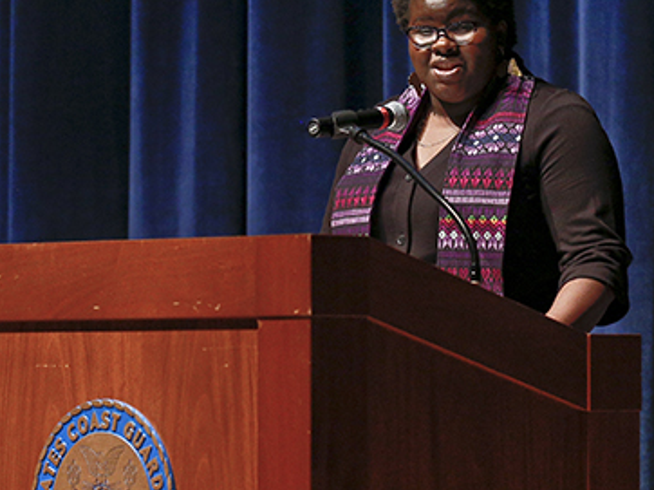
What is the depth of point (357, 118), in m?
7.036
